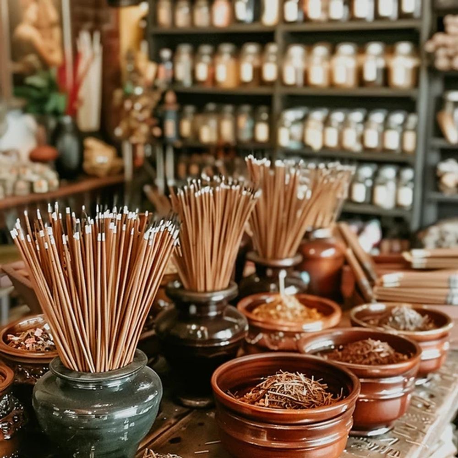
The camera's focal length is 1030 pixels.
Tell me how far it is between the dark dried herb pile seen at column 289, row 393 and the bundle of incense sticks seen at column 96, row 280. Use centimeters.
Roughly 26.1 cm.
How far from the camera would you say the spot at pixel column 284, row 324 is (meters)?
Maybe 1.388 m.
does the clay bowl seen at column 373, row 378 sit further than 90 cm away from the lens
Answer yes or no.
yes
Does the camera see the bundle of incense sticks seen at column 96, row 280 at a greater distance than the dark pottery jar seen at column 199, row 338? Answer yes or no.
no
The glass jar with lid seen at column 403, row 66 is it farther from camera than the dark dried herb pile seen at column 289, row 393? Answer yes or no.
yes
